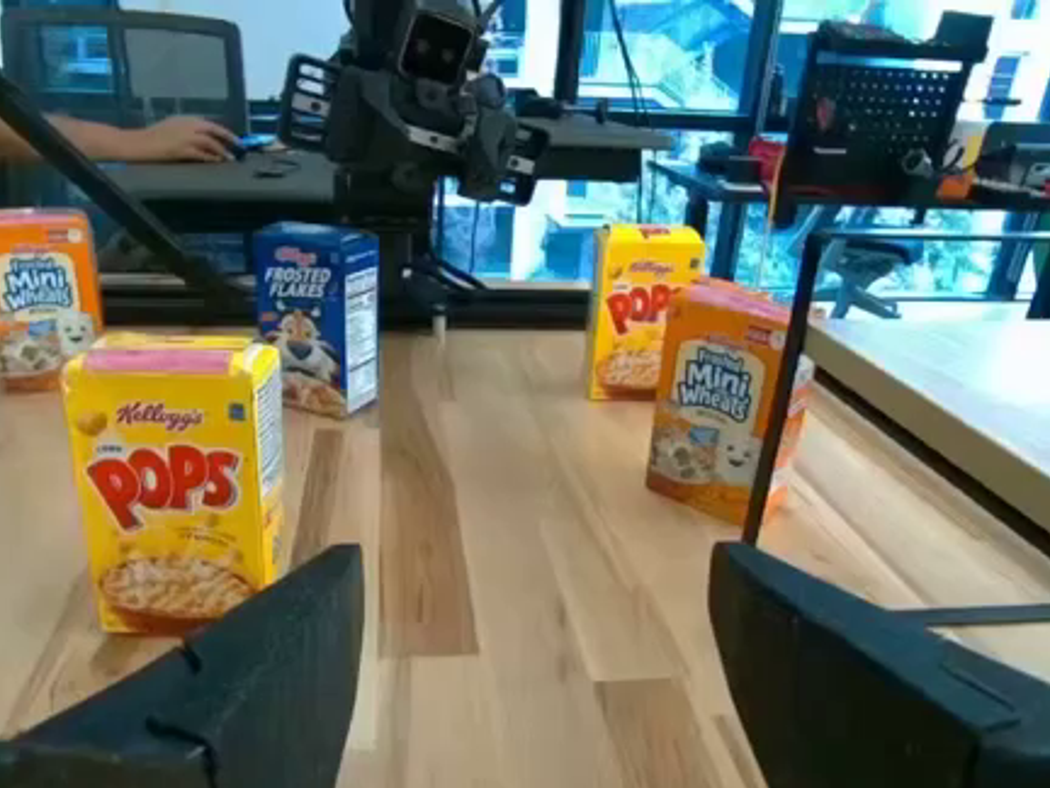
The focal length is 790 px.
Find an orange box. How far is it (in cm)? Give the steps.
Pixel: (32, 244)
Opposite edges: (25, 210), (52, 388)
Size in pixels = √((52 − 25)² + (388 − 210)²) = 180 px
Physical size ≈ 12.6 cm
Distance from the camera = focal length × physical size / size in pixels = 790 × 12.6 / 180 = 55.3 cm
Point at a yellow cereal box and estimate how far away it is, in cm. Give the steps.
Pixel: (647, 254)
Opposite edges: (637, 396), (651, 227)
Size in pixels = √((651 − 637)² + (396 − 227)²) = 170 px
Physical size ≈ 12.8 cm
Distance from the camera = focal length × physical size / size in pixels = 790 × 12.8 / 170 = 59.5 cm
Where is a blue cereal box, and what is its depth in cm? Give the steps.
Pixel: (314, 259)
Opposite edges: (315, 224), (315, 412)
Size in pixels = 412 − 224 = 188 px
Physical size ≈ 12.8 cm
Distance from the camera = focal length × physical size / size in pixels = 790 × 12.8 / 188 = 53.8 cm
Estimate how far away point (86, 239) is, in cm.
54.8
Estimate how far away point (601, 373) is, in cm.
59.6
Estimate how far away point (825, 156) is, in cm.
225.0
